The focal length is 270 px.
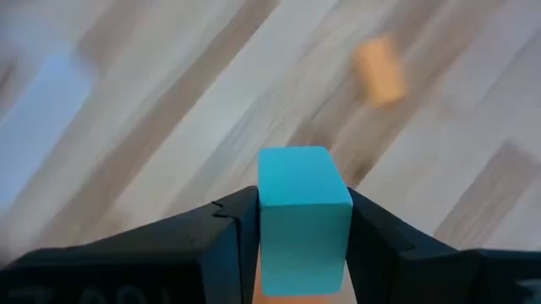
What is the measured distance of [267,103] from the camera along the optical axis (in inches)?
10.86

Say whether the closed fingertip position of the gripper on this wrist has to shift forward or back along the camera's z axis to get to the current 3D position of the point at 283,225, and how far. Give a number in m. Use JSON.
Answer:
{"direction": "back", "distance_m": 0.020}

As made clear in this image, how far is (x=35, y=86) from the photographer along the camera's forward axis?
27.1 centimetres

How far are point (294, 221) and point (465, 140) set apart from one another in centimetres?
27.1

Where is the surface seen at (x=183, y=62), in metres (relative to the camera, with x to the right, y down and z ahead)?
(-0.091, -0.093, 0.275)

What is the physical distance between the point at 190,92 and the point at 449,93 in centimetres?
26.4

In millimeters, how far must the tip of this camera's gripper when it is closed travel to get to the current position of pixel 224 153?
176

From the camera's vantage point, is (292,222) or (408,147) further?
(408,147)

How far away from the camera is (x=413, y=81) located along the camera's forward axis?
279mm

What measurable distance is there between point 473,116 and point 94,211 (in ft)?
1.300

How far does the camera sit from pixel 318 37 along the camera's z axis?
27.8 centimetres

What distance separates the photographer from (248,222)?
0.254ft

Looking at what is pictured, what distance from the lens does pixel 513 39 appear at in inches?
11.05

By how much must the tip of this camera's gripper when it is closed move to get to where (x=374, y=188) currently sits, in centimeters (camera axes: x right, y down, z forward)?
(9.2, 1.5, 16.6)

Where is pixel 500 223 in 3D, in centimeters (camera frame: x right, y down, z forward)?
(23.2, 7.0, 27.7)

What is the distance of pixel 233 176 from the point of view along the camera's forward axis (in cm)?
27.4

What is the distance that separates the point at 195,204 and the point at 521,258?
0.864 feet

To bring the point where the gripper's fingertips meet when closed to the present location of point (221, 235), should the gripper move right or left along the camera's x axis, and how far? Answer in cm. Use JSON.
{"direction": "left", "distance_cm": 2.1}

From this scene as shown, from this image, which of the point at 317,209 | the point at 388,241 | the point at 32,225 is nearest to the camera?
the point at 388,241

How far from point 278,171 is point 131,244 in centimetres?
6.2

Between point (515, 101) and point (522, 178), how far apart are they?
0.261ft

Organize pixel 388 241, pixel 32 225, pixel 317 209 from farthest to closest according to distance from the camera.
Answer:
pixel 32 225 → pixel 317 209 → pixel 388 241

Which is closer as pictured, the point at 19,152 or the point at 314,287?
the point at 314,287

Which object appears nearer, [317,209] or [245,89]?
[317,209]

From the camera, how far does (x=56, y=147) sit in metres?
0.271

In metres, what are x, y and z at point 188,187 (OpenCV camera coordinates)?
(-0.084, 0.033, 0.273)

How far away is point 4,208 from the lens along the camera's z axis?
0.881ft
